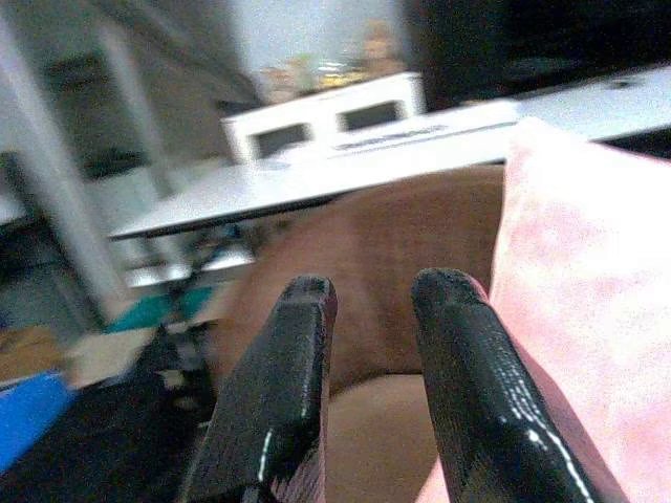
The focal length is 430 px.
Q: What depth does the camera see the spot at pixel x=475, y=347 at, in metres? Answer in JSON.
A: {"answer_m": 0.067}
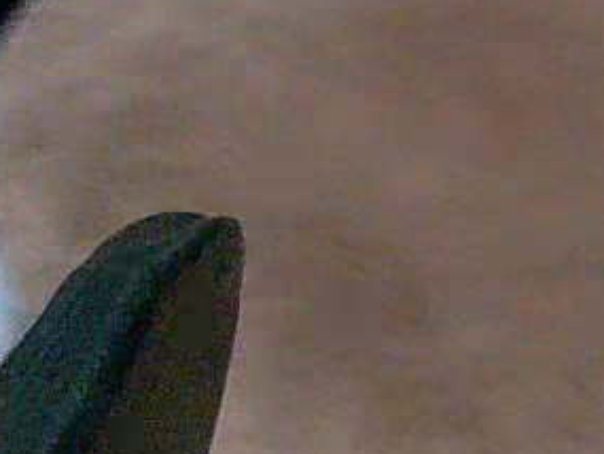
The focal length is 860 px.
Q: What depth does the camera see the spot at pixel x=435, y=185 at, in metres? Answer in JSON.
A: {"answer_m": 0.402}
